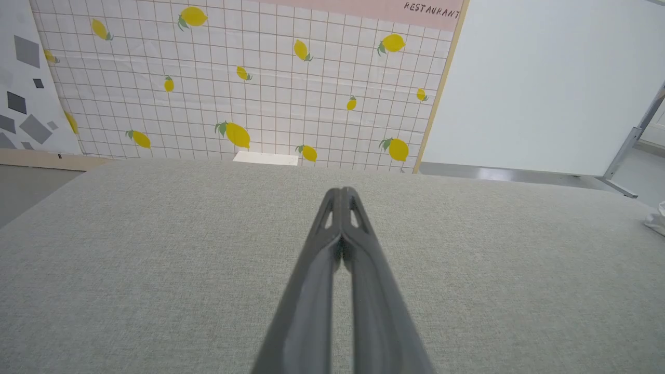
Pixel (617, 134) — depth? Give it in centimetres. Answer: It's about 120.7 centimetres away.
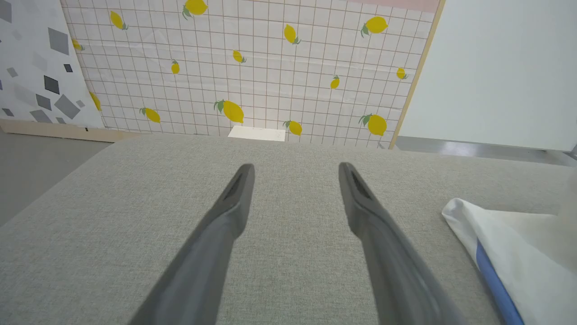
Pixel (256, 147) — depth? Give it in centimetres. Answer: It's about 39.5 centimetres away.
